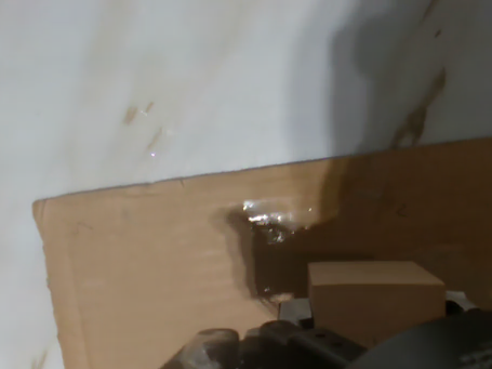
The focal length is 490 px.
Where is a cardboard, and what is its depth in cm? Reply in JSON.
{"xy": [147, 260], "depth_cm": 25.0}
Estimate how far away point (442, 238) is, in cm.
24.9
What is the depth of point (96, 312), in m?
0.252
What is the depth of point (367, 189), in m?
0.248
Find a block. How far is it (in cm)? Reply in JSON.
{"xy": [374, 298], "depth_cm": 16.5}
